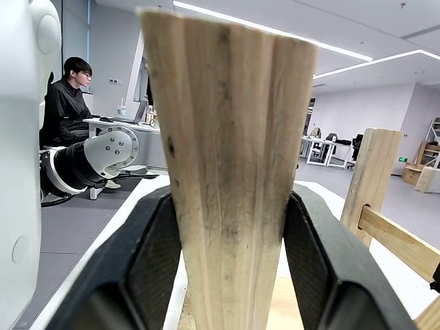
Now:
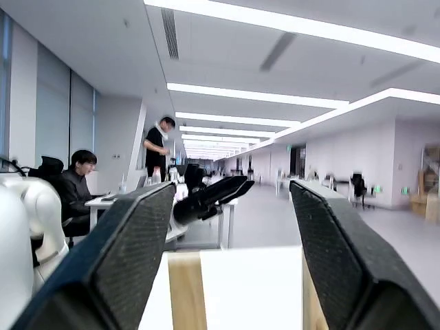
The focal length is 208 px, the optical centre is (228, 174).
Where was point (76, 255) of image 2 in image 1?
on the gripper
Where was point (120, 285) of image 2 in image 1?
on the gripper
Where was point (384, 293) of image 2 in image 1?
on the gripper
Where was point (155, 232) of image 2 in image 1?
on the gripper
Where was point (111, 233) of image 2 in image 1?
on the gripper
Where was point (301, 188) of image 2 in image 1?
on the gripper
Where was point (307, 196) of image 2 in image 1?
on the gripper
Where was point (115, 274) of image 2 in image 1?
on the gripper
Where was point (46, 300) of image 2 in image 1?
on the gripper
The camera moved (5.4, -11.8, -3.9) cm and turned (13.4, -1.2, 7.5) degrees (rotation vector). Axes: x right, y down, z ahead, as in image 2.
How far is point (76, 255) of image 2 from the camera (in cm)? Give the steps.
Same point in image 1: it moves with the camera, so can't triangulate
Depth by eye ≈ 5.3 cm
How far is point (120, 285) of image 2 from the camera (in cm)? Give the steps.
Same point in image 1: it moves with the camera, so can't triangulate
Depth by eye ≈ 5.8 cm
